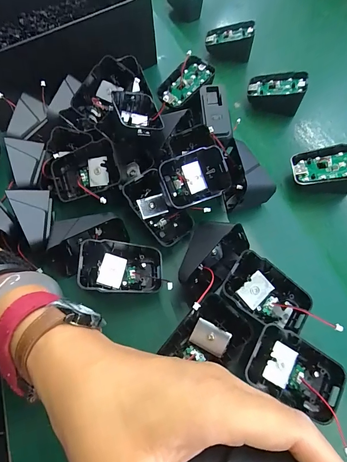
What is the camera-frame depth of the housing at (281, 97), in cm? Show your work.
Opposite edges: (246, 92), (305, 92)
Actual size across the line of sight ≈ 7.4 cm
Size in pixels = 305 - 246 = 59 px
Focal length ≈ 290 px
Depth = focal length * actual size / size in pixels = 290 * 7.4 / 59 = 36.4 cm
